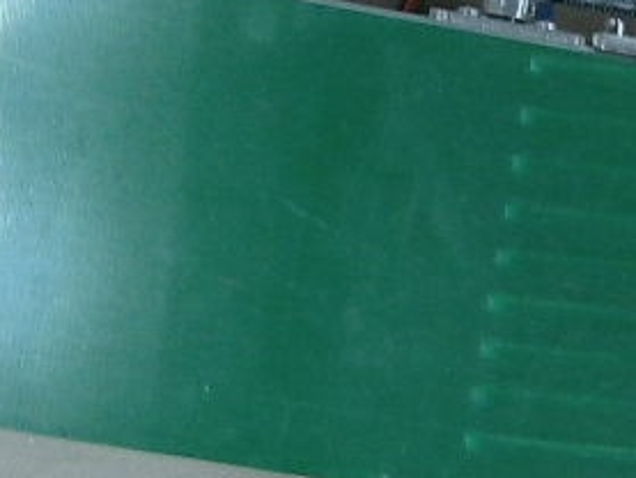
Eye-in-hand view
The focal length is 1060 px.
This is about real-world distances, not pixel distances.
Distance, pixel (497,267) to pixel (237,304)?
83 millimeters.
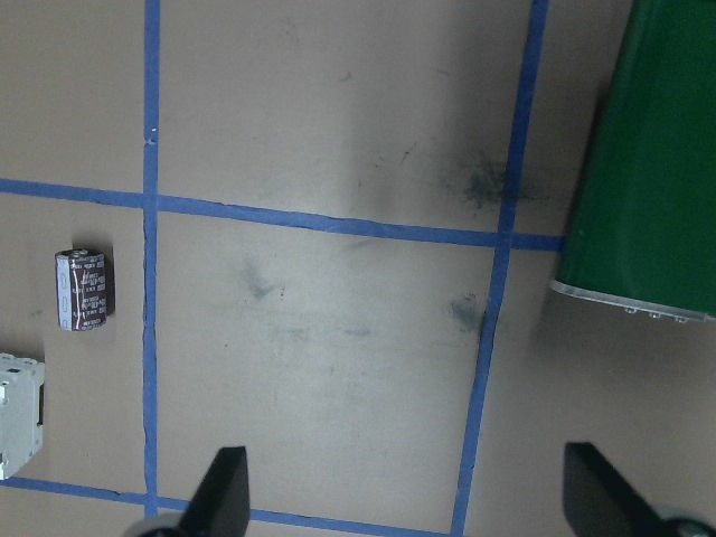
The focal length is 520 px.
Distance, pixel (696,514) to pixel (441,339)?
237 millimeters.
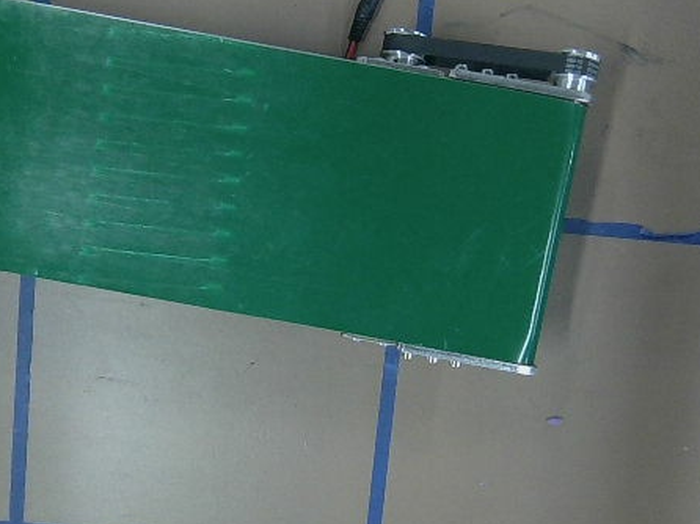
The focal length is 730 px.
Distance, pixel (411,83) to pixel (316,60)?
54 millimeters.
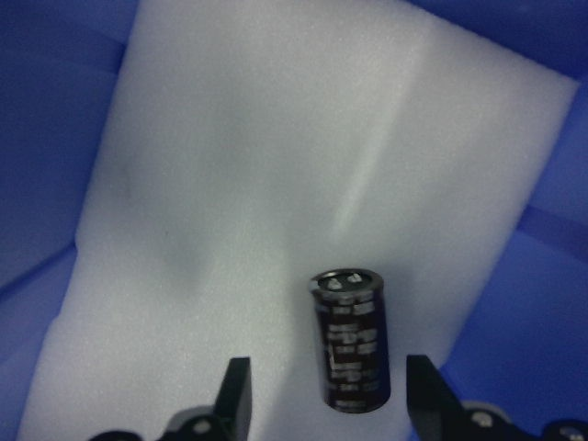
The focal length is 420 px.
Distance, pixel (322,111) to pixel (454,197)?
77 millimeters.
